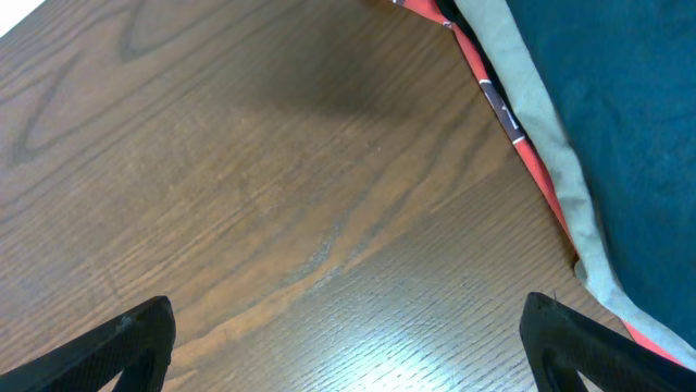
Tell me the sideways offset of the navy garment located at (612, 47) relative to the end effector.
1: 14 cm right 2: 14 cm left

1

Along the gripper's pointing direction, how far is the fingertip plane from the navy garment located at (612, 47)?
1: 5 cm 2: 3 cm 3: 14 cm 4: 8 cm

3

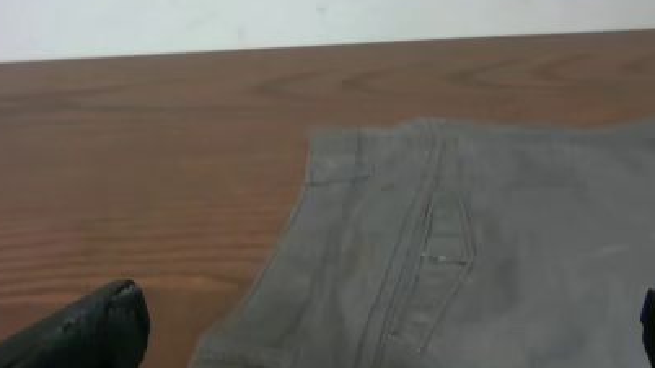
Tell me the sideways offset of the grey shorts located at (483, 240) relative to the end effector.
1: 6 cm left 2: 6 cm right

2

Along the gripper's pointing direction, how far is the fingertip plane from the grey shorts located at (483, 240)?
1: 21 cm 2: 42 cm 3: 86 cm

1

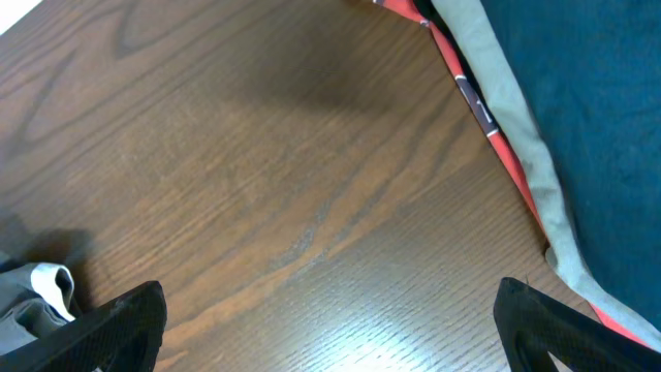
Tell me the sideways offset of the navy garment located at (581, 45) relative to the end effector.
1: 14 cm right 2: 14 cm left

1

Along the gripper's pointing direction, how far is the fingertip plane from the grey-beige garment located at (531, 151)?
1: 13 cm 2: 21 cm 3: 8 cm 4: 35 cm

1

